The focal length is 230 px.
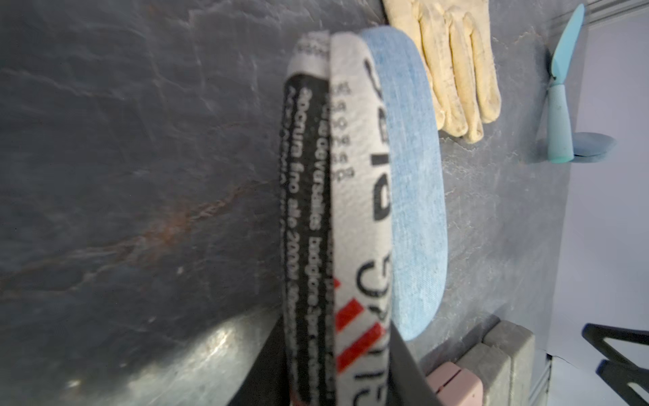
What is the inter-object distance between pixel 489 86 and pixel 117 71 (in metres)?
0.26

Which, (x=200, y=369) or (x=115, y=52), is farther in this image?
(x=200, y=369)

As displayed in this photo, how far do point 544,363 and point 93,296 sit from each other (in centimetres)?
75.1

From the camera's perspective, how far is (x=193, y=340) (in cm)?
9.5

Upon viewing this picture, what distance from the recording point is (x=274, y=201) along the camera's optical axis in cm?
10.9

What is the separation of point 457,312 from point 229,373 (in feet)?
0.72

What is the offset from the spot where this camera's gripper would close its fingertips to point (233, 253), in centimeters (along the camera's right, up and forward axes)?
(-4.1, 2.8, 0.5)

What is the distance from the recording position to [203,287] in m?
0.10

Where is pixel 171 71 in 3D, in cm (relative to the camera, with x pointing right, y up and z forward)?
(-5.6, 4.4, 8.3)

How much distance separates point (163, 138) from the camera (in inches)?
3.27

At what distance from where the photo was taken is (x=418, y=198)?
0.336 ft

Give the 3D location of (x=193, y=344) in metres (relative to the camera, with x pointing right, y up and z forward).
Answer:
(-0.055, -0.056, 0.095)

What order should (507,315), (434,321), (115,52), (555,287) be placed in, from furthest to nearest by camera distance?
(555,287) > (507,315) > (434,321) > (115,52)

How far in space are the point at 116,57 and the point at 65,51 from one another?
0.038 ft

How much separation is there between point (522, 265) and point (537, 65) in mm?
259

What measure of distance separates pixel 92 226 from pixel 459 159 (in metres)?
0.24

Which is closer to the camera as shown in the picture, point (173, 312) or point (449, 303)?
point (173, 312)

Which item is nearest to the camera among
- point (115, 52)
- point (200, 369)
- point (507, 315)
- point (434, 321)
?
point (115, 52)

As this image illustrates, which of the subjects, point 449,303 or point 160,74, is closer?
point 160,74

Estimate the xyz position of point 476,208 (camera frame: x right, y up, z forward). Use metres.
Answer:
(0.153, -0.008, 0.232)

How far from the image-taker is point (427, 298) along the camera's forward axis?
11.5 centimetres

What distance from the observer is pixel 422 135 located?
98mm

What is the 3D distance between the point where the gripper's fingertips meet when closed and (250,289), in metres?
0.04

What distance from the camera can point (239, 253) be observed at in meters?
0.10

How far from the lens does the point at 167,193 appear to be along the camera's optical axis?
85mm

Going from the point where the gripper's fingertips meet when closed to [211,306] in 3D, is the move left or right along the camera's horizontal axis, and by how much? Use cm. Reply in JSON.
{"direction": "left", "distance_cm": 4.9}

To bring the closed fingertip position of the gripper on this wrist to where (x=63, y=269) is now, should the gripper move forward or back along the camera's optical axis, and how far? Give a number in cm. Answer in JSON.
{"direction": "back", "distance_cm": 2.4}
